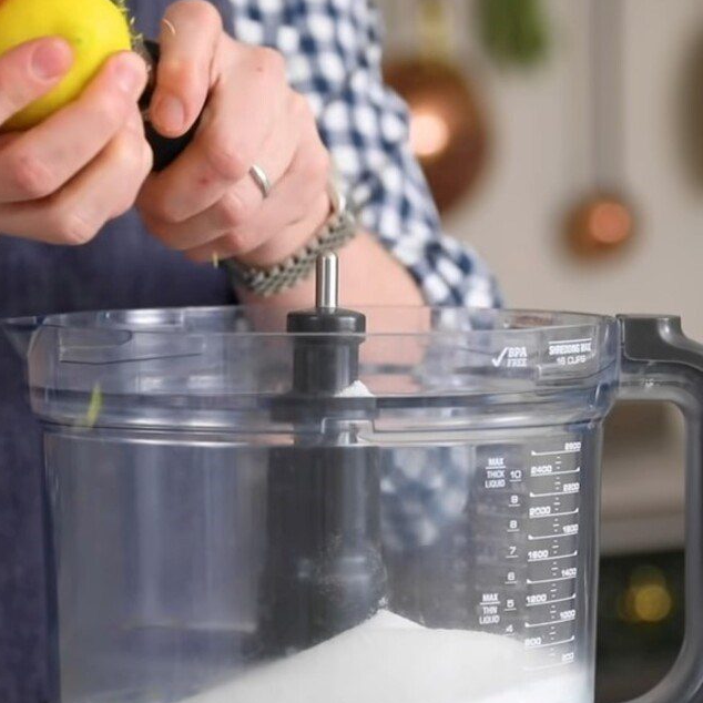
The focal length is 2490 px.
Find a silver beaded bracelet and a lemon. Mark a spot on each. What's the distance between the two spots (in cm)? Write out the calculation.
Silver beaded bracelet: pixel (302, 257), depth: about 108.8 cm
Lemon: pixel (43, 20), depth: about 87.3 cm
Difference across the image: about 12.3 cm
Depth difference = 108.8 - 87.3 = 21.5 cm
Total distance = sqrt(difference across the image^2 + depth difference^2) = sqrt(12.3^2 + 21.5^2) = 24.8 cm
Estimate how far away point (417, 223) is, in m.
1.328
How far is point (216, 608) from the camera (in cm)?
90.5
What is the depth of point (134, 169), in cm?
88.9
